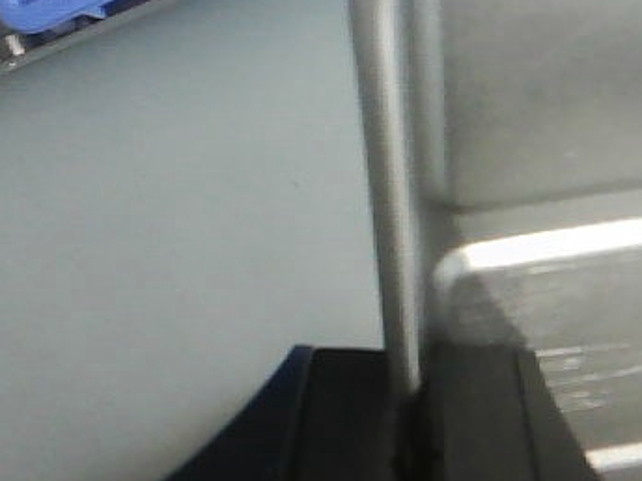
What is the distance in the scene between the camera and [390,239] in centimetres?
10.7

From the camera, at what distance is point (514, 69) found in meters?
0.110

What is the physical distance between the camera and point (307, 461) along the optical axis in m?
0.089

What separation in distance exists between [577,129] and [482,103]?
1.3 centimetres

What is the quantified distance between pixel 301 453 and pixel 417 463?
0.014 meters

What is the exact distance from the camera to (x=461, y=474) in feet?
0.278

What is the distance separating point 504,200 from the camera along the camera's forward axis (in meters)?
0.114

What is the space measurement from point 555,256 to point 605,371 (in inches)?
0.92

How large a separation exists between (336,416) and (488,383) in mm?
18

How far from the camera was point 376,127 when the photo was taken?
10.3 centimetres

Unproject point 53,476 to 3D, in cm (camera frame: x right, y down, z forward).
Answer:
(-27.5, 24.4, 99.2)

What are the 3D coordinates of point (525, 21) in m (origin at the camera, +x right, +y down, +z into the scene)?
(0.024, -0.026, 0.106)

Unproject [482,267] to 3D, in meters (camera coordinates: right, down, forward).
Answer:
(0.020, 0.003, 0.112)

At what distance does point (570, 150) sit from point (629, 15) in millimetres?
18

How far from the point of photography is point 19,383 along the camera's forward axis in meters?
0.976

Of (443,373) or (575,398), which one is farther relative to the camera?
(575,398)

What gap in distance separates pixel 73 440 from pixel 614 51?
952 mm

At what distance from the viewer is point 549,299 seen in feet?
0.386

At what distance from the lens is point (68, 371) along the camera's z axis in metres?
0.974

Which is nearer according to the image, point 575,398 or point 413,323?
point 413,323
